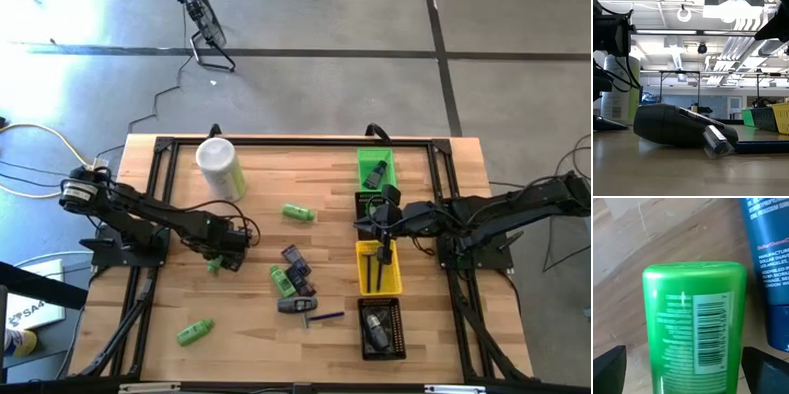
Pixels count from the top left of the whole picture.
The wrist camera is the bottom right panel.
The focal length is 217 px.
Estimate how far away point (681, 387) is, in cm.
8.1
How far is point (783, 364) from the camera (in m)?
0.08
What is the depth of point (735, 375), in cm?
8.4
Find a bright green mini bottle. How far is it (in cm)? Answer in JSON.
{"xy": [693, 338], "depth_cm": 7.4}
